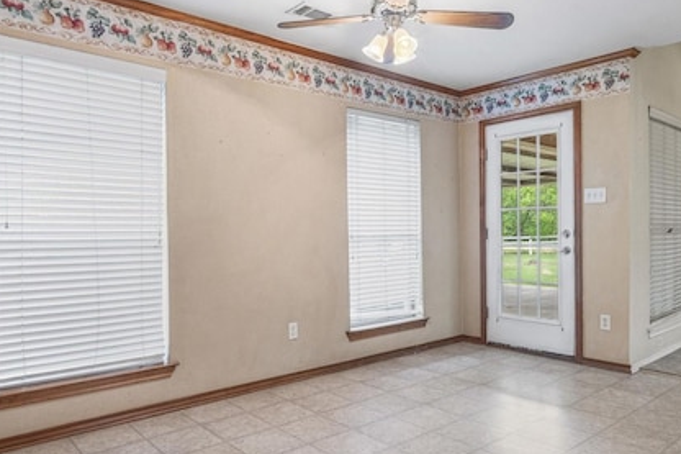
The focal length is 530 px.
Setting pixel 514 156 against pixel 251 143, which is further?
pixel 514 156

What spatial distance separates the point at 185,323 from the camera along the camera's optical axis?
10.6 ft

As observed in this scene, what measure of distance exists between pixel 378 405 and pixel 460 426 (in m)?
0.56

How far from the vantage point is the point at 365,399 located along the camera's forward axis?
343cm

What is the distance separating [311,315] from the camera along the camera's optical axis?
3915 mm

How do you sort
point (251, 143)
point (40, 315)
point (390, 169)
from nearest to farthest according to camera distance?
point (40, 315)
point (251, 143)
point (390, 169)

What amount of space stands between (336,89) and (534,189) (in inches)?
75.7

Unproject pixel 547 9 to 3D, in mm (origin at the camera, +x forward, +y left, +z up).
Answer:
(3172, -1249, 1315)

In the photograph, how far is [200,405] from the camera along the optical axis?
328cm

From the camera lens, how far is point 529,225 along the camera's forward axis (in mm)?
4606

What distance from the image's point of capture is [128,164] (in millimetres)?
3038

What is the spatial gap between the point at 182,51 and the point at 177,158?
2.21 feet

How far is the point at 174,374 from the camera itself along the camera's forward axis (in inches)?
126

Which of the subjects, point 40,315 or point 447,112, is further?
point 447,112

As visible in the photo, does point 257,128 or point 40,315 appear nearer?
point 40,315

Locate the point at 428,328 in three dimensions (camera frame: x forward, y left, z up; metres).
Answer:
(4.79, -0.79, -0.92)

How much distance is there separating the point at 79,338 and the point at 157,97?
4.79 feet

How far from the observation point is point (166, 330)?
3.17 m

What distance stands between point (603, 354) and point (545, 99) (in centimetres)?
213

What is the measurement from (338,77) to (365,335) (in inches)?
81.3

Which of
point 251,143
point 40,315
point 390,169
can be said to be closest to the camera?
point 40,315

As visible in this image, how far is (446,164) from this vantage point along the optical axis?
16.4ft

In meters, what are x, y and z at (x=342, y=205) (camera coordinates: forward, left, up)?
(4.12, -0.02, 0.17)
